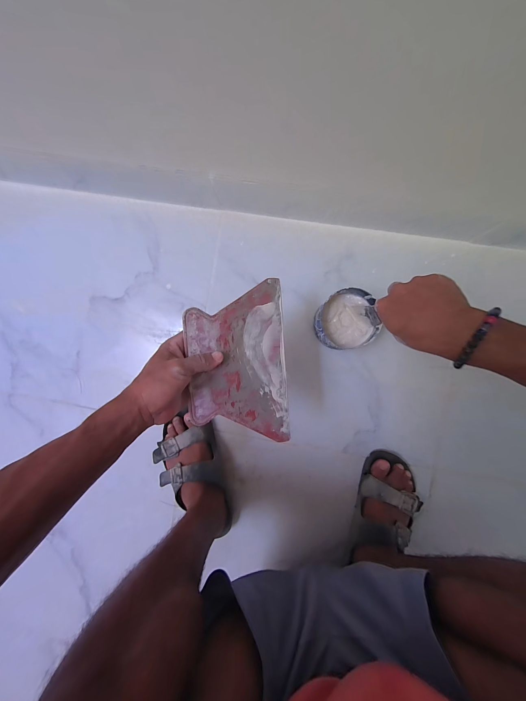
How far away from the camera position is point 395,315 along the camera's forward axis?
29.6 cm

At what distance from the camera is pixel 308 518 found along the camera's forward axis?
49.8 centimetres

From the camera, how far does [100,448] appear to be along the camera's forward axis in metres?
0.239

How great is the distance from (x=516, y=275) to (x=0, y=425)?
3.513 feet

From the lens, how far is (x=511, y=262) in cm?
46.6

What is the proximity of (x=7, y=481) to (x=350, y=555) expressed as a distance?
533mm

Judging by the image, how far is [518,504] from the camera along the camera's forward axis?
0.481 metres

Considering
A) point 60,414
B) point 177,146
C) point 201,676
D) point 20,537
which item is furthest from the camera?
point 60,414

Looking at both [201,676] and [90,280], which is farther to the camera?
[90,280]

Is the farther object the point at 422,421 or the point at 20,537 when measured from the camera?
the point at 422,421

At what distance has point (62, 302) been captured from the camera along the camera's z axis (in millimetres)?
530

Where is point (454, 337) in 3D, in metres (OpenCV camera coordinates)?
(0.191, -0.013, 0.251)

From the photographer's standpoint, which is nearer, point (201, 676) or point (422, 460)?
point (201, 676)

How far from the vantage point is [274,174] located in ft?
1.538

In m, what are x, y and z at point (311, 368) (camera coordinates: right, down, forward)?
(0.101, 0.038, 0.519)

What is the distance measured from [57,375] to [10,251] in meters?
0.286

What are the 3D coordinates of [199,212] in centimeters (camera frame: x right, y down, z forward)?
(-13.1, -28.5, 51.9)

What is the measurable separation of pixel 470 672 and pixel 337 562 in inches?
11.78

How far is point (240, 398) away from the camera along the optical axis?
1.087 feet

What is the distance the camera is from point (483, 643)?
212 mm

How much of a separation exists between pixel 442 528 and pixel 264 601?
1.255ft

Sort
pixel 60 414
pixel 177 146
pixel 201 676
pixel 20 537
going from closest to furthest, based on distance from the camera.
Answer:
pixel 20 537, pixel 201 676, pixel 177 146, pixel 60 414

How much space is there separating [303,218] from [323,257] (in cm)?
9.1
